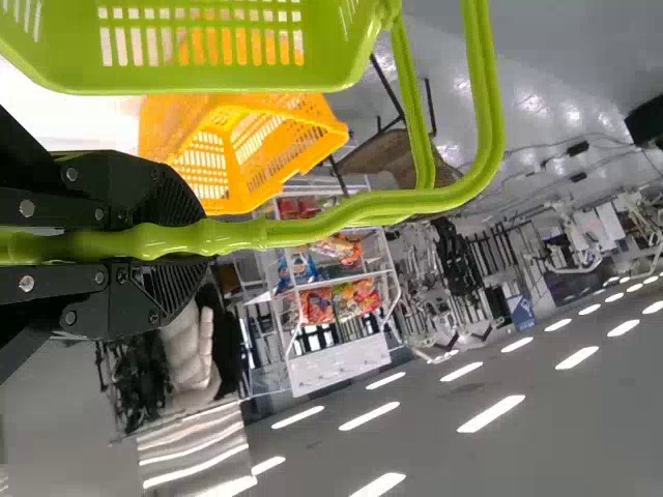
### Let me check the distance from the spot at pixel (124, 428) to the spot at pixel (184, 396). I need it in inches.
20.3 in

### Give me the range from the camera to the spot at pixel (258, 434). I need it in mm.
8027 mm

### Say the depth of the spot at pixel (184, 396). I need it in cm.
359.8 cm

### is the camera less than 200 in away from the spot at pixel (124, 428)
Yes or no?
yes

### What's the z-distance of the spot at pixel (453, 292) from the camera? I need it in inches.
177.3 in

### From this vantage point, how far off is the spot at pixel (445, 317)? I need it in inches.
163.8 in

